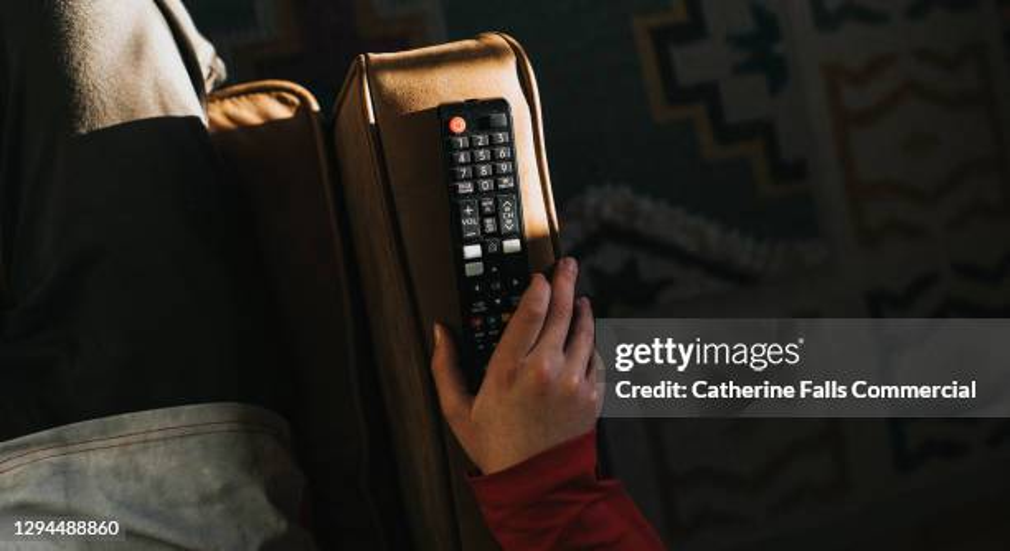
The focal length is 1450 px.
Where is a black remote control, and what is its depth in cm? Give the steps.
Pixel: (482, 225)
Opposite edges: (479, 103), (479, 383)
Size in pixels = 383 − 103 = 280 px
Actual size ≈ 20.0 cm
Depth = focal length × actual size / size in pixels = 1450 × 20.0 / 280 = 103.6 cm
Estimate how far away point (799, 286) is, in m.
1.510
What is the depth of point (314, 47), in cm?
139.9
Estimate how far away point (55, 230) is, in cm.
101.3
